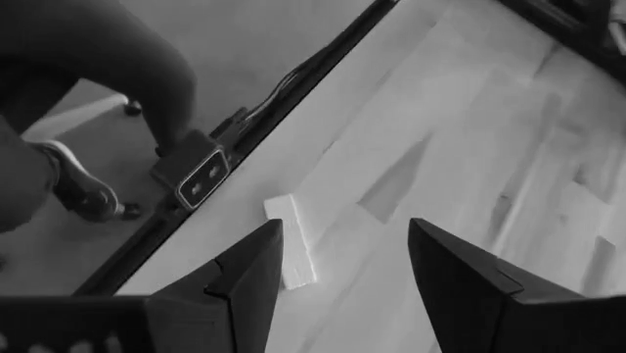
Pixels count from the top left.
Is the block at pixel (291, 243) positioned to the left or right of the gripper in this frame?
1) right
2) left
2) left
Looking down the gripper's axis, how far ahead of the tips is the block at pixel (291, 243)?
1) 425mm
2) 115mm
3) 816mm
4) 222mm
2) 115mm
